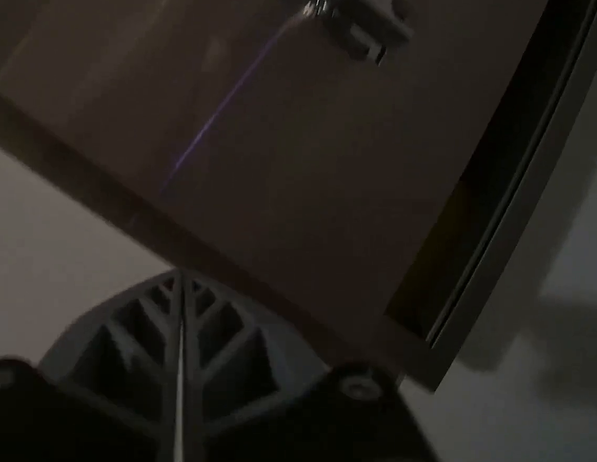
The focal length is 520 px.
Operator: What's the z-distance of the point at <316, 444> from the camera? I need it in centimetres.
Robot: 7.4 centimetres.
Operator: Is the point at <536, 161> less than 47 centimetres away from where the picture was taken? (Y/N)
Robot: Y.
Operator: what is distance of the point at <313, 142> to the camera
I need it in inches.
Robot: 9.0 inches.
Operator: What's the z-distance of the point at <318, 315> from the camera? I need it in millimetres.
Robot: 243 millimetres.
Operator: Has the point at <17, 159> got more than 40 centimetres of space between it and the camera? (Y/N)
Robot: N.
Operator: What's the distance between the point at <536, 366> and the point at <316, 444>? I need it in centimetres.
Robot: 35.1 centimetres.
